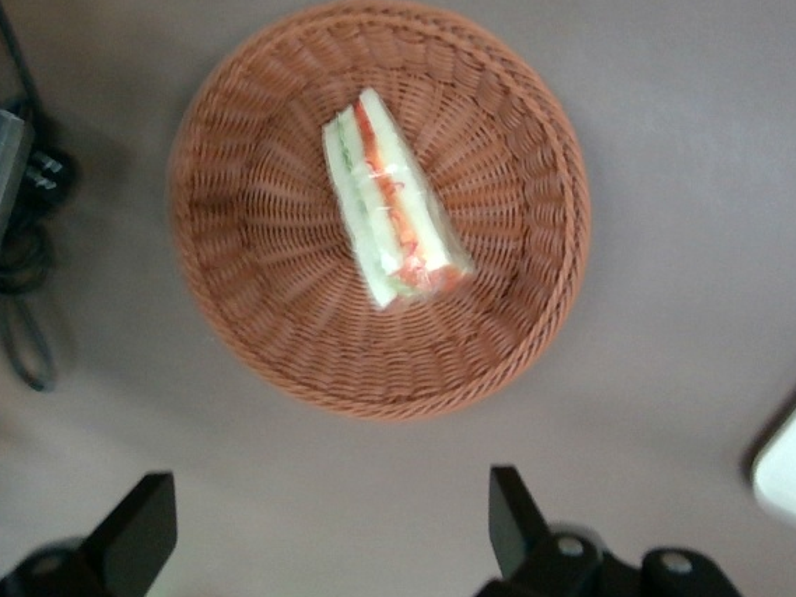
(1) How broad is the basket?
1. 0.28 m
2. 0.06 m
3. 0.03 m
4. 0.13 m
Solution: 1
